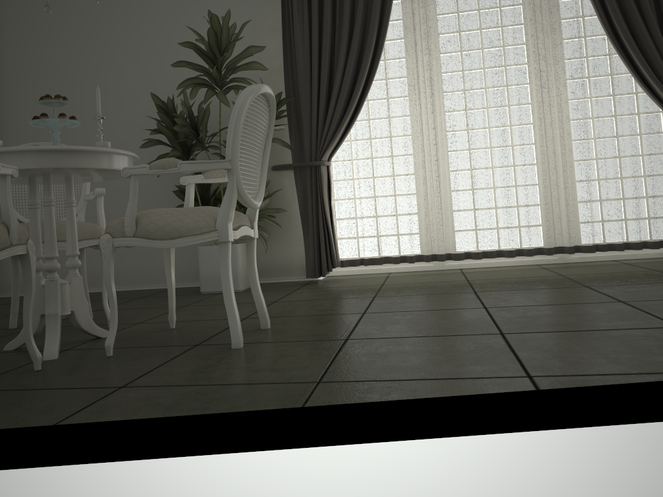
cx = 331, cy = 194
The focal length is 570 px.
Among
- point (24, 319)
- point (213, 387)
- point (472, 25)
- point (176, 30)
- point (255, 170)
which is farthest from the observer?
point (176, 30)

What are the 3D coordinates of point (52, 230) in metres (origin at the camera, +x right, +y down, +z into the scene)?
(-1.17, 0.15, 2.41)

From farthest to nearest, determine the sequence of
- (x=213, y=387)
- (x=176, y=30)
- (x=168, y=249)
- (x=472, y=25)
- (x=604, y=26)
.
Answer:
1. (x=176, y=30)
2. (x=472, y=25)
3. (x=604, y=26)
4. (x=168, y=249)
5. (x=213, y=387)

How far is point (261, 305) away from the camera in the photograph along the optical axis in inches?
102

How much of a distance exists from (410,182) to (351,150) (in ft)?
1.80

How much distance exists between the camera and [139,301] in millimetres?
4032

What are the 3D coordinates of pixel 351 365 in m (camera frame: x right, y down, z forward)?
(0.06, 0.54, 1.81)

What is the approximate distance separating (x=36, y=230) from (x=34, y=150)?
0.49m

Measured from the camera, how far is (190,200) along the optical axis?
9.05ft

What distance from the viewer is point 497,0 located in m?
4.56

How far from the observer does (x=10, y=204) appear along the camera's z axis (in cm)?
195

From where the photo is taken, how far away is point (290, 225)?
4.79 metres

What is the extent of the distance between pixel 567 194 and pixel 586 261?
0.67 meters

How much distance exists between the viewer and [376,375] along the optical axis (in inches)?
66.3

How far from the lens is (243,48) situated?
4.92 metres

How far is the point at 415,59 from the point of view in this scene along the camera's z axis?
181 inches

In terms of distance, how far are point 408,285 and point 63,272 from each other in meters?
3.18

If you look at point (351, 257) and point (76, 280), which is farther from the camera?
point (351, 257)

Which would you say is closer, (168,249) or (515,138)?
(168,249)

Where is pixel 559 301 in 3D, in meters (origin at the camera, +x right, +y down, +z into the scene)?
(1.11, 0.52, 2.78)

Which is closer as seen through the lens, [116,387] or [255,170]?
[116,387]

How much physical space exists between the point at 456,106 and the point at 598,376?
325cm

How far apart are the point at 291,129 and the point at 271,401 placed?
3315mm
